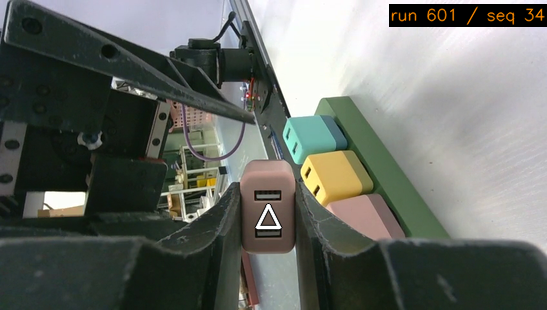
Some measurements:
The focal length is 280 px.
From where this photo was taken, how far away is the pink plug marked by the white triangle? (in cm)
12.8 centimetres
